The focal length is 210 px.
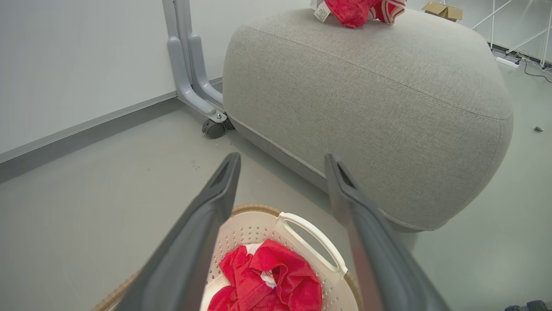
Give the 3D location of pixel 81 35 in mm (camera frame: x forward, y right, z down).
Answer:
(419, -409, -239)

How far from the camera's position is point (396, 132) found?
31.0 cm

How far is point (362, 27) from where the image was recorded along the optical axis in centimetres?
38.9

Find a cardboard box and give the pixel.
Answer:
(442,10)

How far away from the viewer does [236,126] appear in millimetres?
564

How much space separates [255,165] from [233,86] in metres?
0.22

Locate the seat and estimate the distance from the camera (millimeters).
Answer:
(367, 99), 321 millimeters

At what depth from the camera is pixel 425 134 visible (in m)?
0.29

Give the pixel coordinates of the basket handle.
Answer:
[310,233]

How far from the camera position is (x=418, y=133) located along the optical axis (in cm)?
29.6

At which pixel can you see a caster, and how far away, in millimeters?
[213,128], 616 millimeters

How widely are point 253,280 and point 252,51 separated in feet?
1.34

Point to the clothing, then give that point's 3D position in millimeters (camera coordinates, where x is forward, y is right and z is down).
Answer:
[267,281], at (318, -13, 201)

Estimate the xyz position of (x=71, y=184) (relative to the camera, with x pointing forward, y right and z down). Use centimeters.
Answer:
(46.1, -46.6, 8.0)

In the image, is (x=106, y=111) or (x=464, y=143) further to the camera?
(x=106, y=111)

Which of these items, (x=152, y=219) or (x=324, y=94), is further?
(x=152, y=219)

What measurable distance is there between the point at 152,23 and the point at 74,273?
561 millimetres

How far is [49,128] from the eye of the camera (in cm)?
45.1

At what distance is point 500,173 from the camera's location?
2.236 feet

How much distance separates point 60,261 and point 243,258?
1.087ft

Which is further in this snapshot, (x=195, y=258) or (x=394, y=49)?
(x=394, y=49)

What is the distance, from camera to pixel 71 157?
51.3 centimetres
